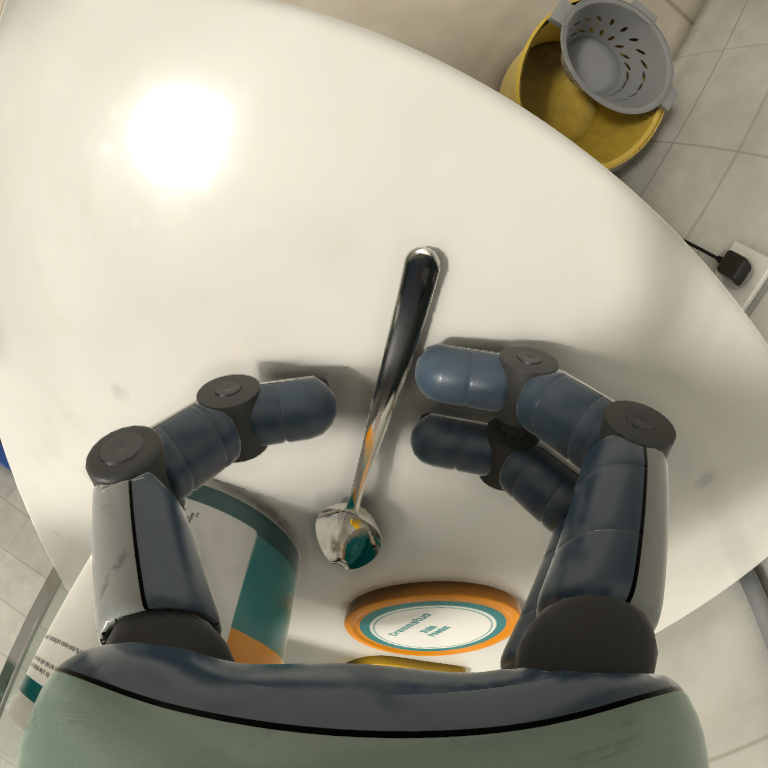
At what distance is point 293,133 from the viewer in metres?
0.082

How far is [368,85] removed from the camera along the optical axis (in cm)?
7.5

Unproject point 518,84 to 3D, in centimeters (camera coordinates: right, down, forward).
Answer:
(21.7, -48.2, 48.4)

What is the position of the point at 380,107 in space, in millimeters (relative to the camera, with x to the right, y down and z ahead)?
(-1, -65, 78)

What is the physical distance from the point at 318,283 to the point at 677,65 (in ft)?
3.689

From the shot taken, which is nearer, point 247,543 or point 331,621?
point 247,543

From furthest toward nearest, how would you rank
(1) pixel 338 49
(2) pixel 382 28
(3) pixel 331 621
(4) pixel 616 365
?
1. (2) pixel 382 28
2. (3) pixel 331 621
3. (4) pixel 616 365
4. (1) pixel 338 49

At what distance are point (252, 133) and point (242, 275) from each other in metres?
0.040

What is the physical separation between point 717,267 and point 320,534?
0.549 m

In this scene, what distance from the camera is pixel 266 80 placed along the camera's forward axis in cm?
7.4

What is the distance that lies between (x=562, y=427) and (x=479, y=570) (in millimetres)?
130

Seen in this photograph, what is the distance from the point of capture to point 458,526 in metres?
0.159

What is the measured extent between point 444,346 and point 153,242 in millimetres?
90

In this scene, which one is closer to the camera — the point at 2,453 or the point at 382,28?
the point at 382,28

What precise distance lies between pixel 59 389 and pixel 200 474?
111 millimetres

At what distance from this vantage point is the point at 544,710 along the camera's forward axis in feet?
0.082

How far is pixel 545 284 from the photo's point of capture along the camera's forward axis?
0.100m

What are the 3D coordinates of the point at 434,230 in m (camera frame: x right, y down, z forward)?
(0.013, -0.039, 0.094)

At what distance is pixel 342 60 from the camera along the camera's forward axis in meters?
0.071

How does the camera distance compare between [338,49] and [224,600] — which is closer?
[338,49]

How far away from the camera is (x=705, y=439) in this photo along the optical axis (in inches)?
4.98

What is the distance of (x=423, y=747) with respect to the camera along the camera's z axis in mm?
22

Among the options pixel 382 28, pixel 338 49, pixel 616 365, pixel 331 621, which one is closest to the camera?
pixel 338 49
